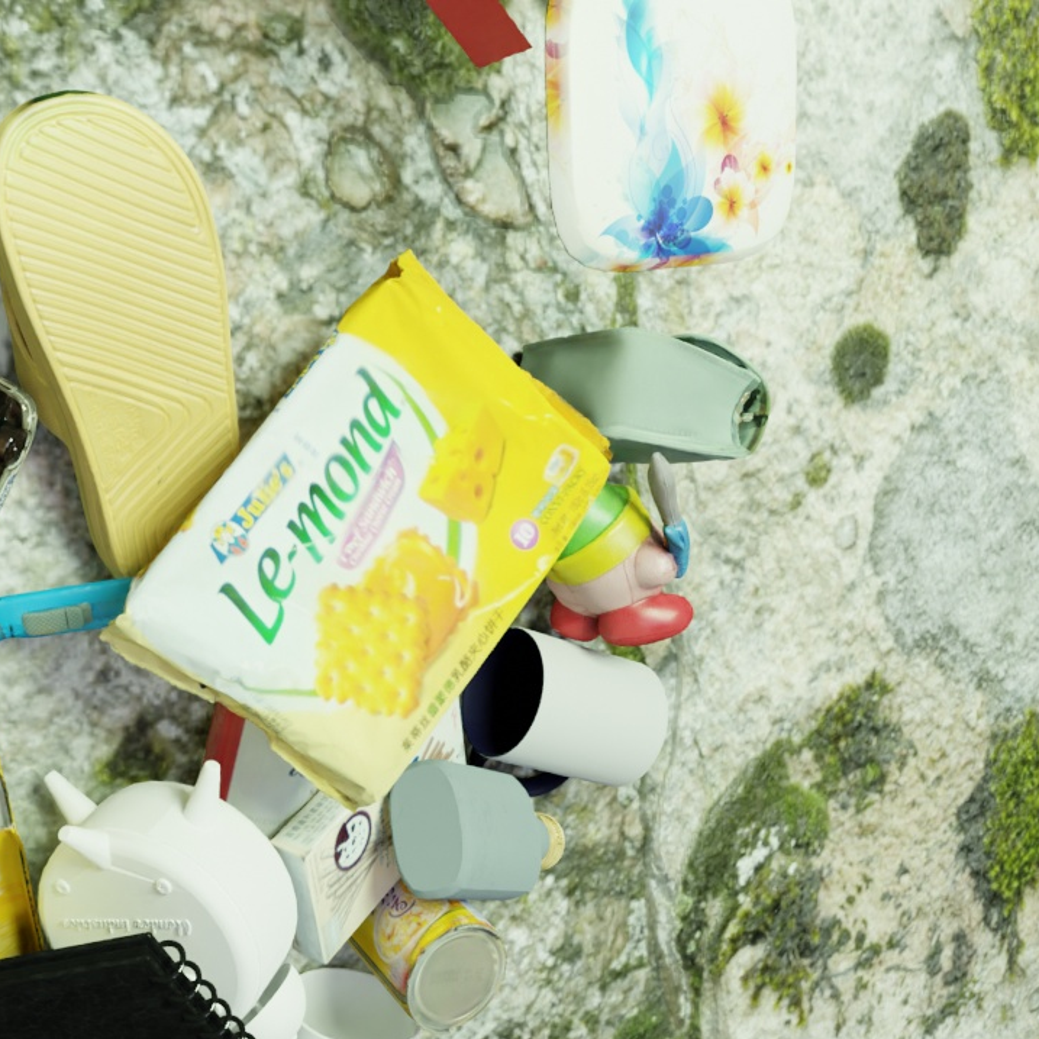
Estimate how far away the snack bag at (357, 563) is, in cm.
65.7
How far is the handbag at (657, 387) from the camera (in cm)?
75.5
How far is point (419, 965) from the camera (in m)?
0.729
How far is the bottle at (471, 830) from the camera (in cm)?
76.0
